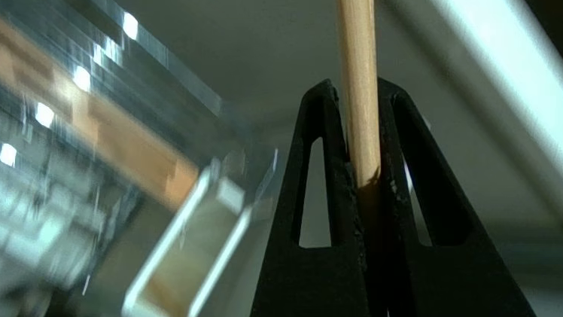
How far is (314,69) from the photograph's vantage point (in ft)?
2.033

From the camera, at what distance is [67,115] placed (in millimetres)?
506

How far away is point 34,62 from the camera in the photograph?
489mm

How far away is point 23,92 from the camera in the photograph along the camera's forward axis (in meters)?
0.485

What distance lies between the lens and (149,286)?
1.747ft
